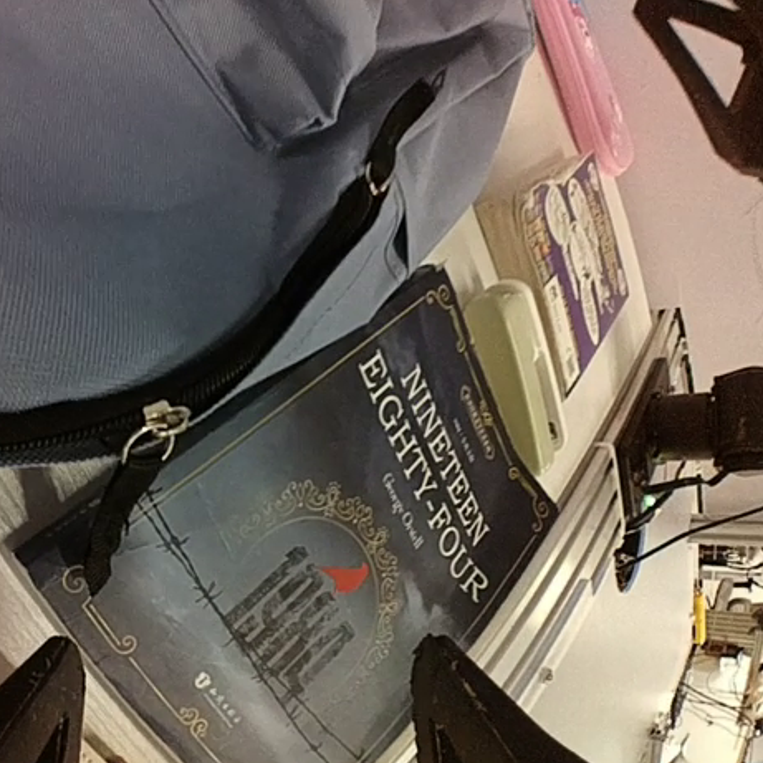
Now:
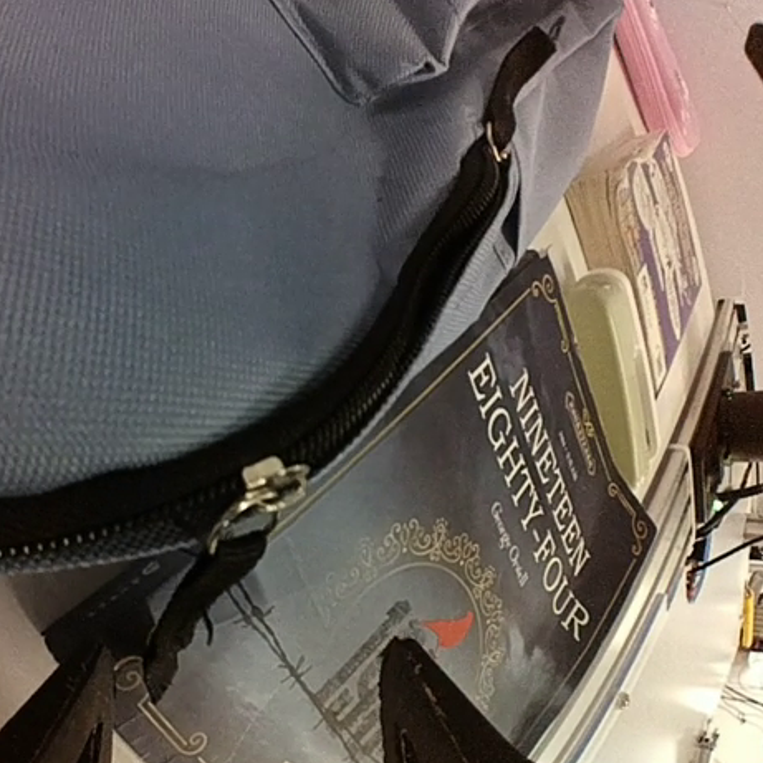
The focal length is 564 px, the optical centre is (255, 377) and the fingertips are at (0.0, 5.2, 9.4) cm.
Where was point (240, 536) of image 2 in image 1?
[145, 454]
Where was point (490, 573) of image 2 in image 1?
[384, 533]
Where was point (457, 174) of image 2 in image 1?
[335, 206]
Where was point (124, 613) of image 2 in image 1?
[74, 533]
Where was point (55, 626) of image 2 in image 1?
[23, 545]
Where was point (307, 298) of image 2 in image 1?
[200, 301]
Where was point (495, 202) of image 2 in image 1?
[364, 227]
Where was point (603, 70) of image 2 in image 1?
[506, 106]
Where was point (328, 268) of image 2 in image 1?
[222, 280]
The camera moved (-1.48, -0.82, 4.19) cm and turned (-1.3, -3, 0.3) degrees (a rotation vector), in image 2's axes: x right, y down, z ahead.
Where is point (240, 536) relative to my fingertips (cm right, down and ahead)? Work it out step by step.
In image 1: (145, 454)
Lens distortion: small
With the camera's turn undone = (145, 454) rotated by (1.3, 3, -0.3) degrees = (176, 441)
Parallax in y = 441 - 536 = -95 px
Pixels from centre = 441 - 377 = 64 px
Depth = (focal length * move down - pixels from centre * move ahead) / parallax = (564 * (-0.82) - 64 * 4.19) / (-95) = (-462.48 - 268.16) / (-95) = -730.64 / (-95) = 7.7 cm
Right of the camera = (x - centre x) * depth / focal length = (240 - 255) * 7.7 / 564 = -0.2 cm
Down from the camera = (y - centre y) * depth / focal length = (536 - 377) * 7.7 / 564 = 2.2 cm
From the fingertips = (right, down, depth) - fingertips = (-0.2, 2.2, 7.7) - (0.0, 5.2, 9.4) = (-0.2, -3.0, -1.7) cm
Would the fingertips close on that exact spot? no
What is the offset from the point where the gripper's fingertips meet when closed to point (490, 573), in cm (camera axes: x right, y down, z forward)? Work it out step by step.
In image 1: (384, 533)
Lens distortion: too large to triangulate
Estimated depth: about 16.0 cm
Right of the camera: about 7.4 cm
Down from the camera: about 6.2 cm
From the fingertips = (right, down, depth) - fingertips = (7.4, 6.2, 16.0) - (0.0, 5.2, 9.4) = (7.4, 1.0, 6.6) cm
Would the fingertips close on that exact spot? no
